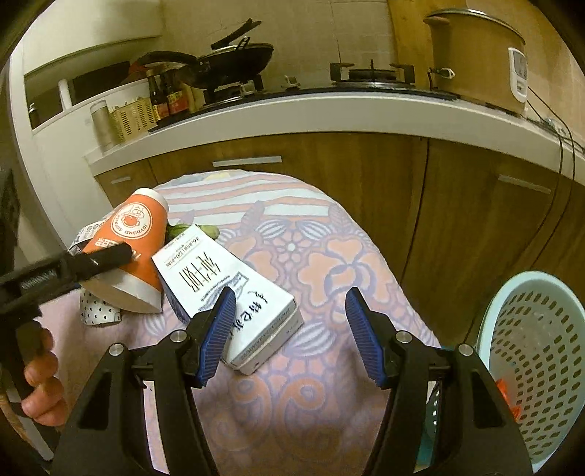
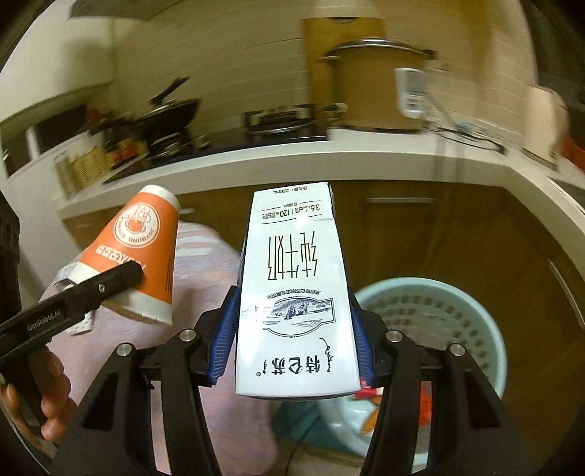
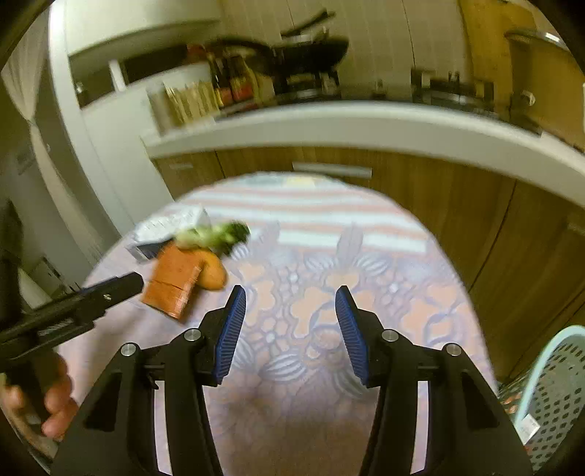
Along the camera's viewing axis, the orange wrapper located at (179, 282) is 201 millimetres out.
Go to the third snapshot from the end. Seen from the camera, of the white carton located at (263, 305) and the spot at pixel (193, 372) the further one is the white carton located at (263, 305).
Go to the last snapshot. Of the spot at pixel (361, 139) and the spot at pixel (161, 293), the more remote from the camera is the spot at pixel (361, 139).
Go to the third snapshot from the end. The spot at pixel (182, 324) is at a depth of 163 millimetres.
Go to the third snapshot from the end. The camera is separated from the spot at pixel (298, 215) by 242 millimetres.
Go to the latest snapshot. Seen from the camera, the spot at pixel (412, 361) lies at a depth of 61 millimetres.
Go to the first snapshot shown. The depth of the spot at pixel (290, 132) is 313 millimetres.
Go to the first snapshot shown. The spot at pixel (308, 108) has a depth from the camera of 278 millimetres.
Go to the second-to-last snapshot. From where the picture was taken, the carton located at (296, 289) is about 105 millimetres away.
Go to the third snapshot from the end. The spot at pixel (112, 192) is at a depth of 610 millimetres.
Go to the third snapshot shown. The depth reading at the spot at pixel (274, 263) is 242 millimetres.
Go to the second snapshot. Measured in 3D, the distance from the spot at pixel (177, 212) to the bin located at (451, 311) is 403 millimetres.
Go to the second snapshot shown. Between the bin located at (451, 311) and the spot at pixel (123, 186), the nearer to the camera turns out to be the bin located at (451, 311).
